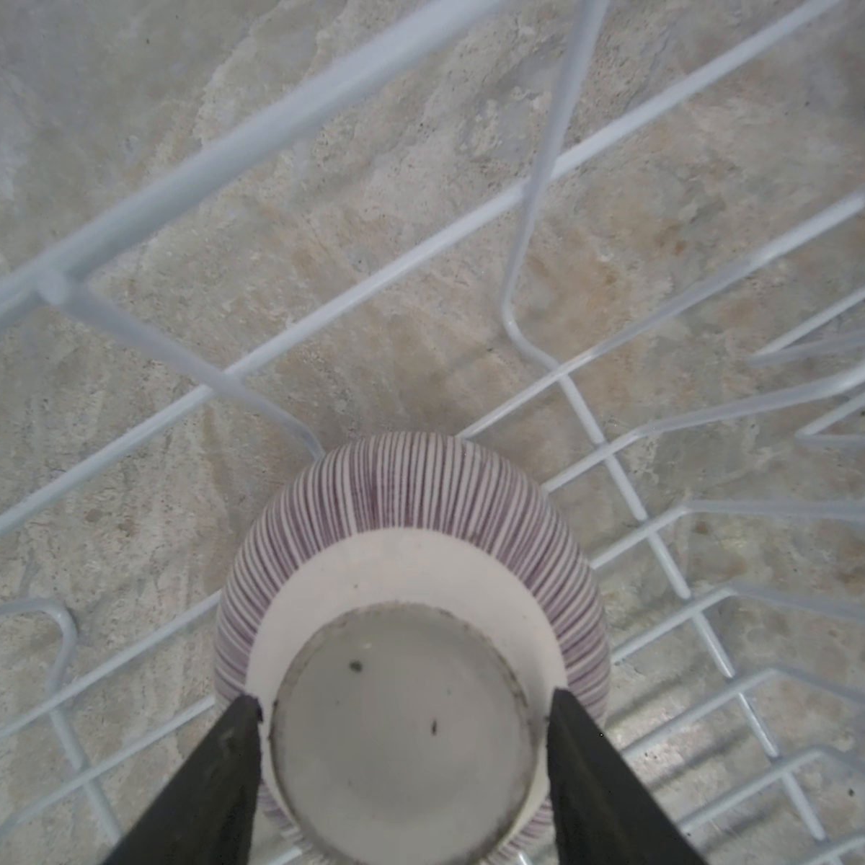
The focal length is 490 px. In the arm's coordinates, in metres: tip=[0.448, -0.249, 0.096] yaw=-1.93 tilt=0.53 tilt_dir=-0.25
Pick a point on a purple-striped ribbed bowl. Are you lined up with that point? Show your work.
Purple-striped ribbed bowl: pixel (423, 481)
Spot straight below the gripper: (391, 724)
Offset right in the image ≈ 0.007 m
Offset up in the image ≈ 0.044 m
Image right, in the arm's axes = (cos(yaw), sin(yaw)) = (cos(-1.93), sin(-1.93)) = (-0.352, -0.936)
Image up, in the arm's axes = (-sin(yaw), cos(yaw)) = (0.936, -0.352)
Move = offset right × image right + offset up × image up = 0.007 × (-0.352, -0.936) + 0.044 × (0.936, -0.352) = (0.039, -0.022) m
Goal = tip + move = (0.448, -0.249) + (0.039, -0.022) = (0.487, -0.271) m
Distance to move = √(0.039² + (-0.022)²) = 0.045 m
Lined up (within 0.02 m)? 0.045 ≥ 0.02, so no
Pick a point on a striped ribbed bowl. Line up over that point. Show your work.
Striped ribbed bowl: pixel (409, 538)
Spot straight below the gripper: (391, 724)
Offset right in the image ≈ 0.003 m
Offset up in the image ≈ 0.033 m
Image right, in the arm's axes = (cos(yaw), sin(yaw)) = (cos(-1.93), sin(-1.93)) = (-0.352, -0.936)
Image up, in the arm's axes = (-sin(yaw), cos(yaw)) = (0.936, -0.352)
Move = offset right × image right + offset up × image up = 0.003 × (-0.352, -0.936) + 0.033 × (0.936, -0.352) = (0.030, -0.014) m
Goal = tip + move = (0.448, -0.249) + (0.030, -0.014) = (0.478, -0.263) m
Distance to move = √(0.030² + (-0.014)²) = 0.033 m
Lined up before the move (within 0.02 m)? 0.033 ≥ 0.02, so no
